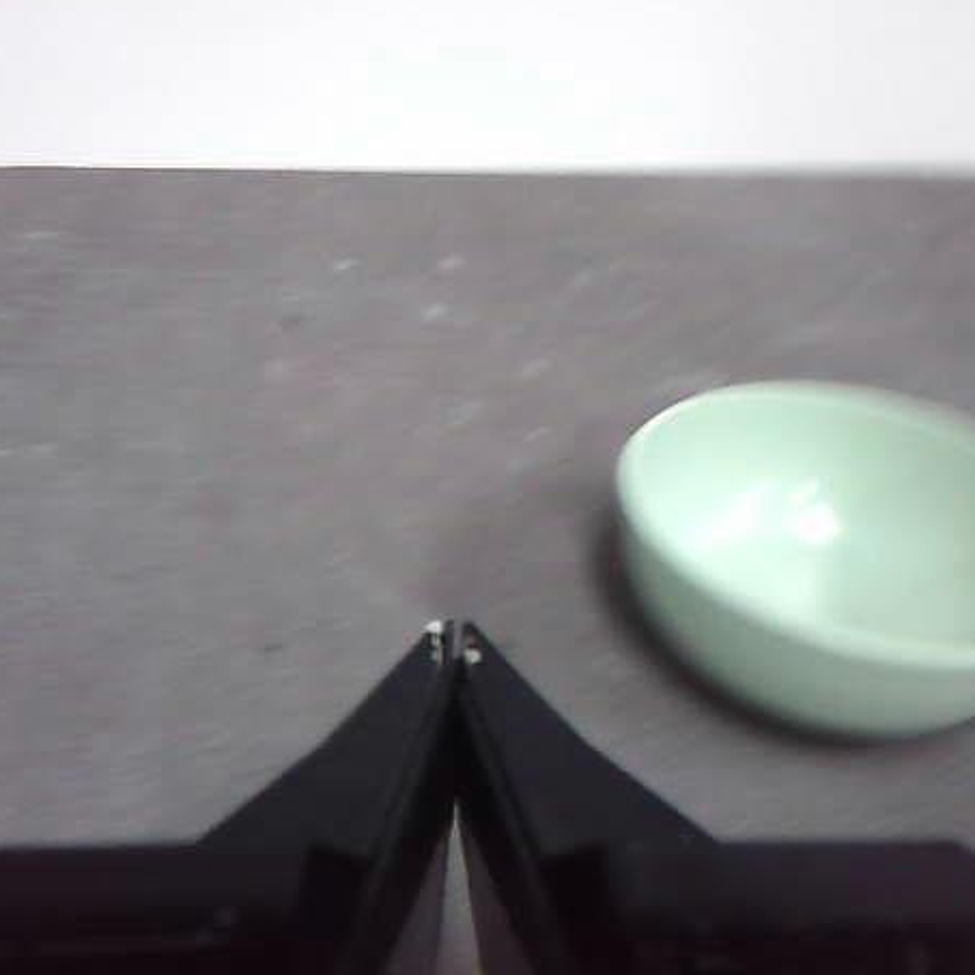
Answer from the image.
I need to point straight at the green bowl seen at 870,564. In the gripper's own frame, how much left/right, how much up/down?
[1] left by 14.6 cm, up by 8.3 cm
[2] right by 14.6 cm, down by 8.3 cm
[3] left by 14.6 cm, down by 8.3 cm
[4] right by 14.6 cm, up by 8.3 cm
2
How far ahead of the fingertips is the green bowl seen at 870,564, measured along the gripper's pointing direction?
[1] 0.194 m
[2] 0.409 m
1
